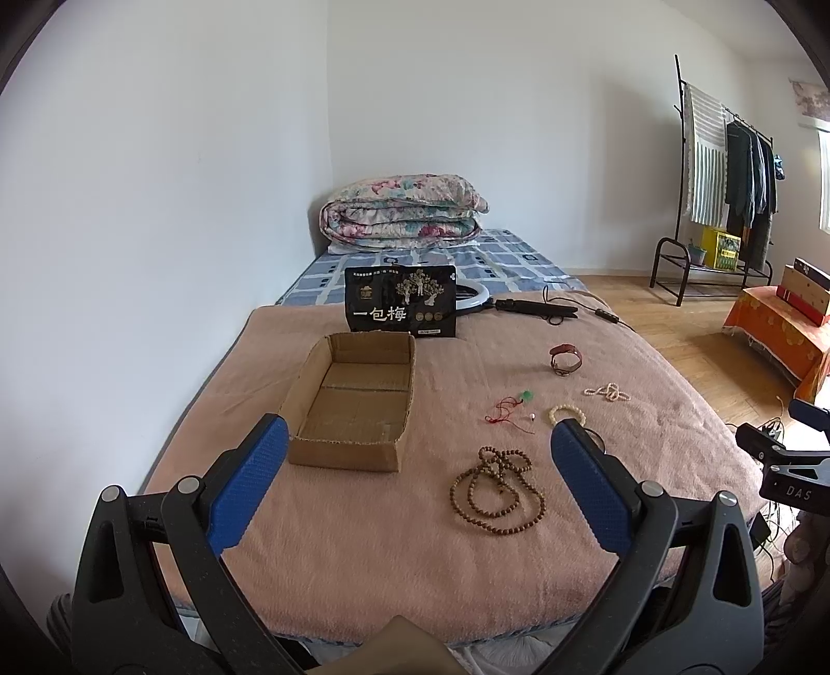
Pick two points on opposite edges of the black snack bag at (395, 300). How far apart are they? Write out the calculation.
Physical size: about 23.4 cm
Opposite edges: (345, 300), (455, 300)
Apparent size = 455 - 345 = 110 px
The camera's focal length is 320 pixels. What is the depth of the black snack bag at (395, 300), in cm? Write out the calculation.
Distance = focal length * physical size / apparent size = 320 * 23.4 / 110 = 68.1 cm
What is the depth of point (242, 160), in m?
0.68
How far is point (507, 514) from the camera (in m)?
0.32
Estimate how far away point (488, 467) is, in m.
0.36
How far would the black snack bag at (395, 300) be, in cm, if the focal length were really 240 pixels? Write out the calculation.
Distance = focal length * physical size / apparent size = 240 * 23.4 / 110 = 51.1 cm
